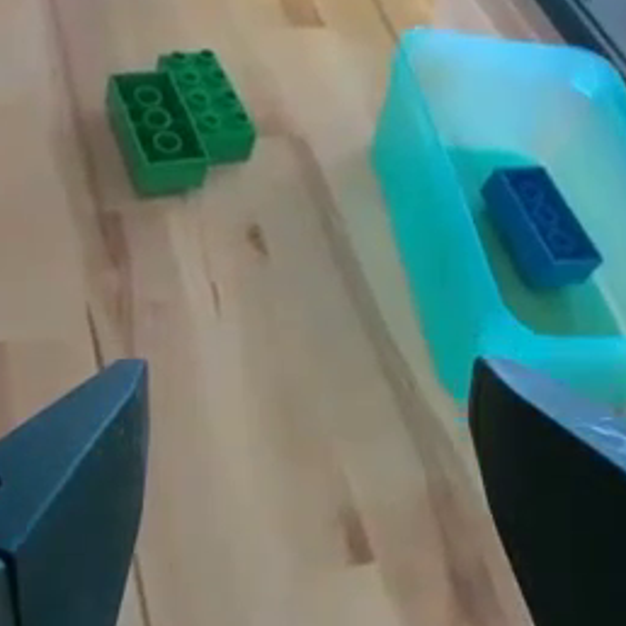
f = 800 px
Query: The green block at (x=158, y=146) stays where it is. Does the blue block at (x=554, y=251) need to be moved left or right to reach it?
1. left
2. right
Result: 1
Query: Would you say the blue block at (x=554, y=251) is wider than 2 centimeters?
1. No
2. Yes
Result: 2
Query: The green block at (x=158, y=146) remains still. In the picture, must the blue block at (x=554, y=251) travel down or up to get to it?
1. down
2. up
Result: 2
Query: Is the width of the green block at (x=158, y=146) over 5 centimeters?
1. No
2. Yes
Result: 1
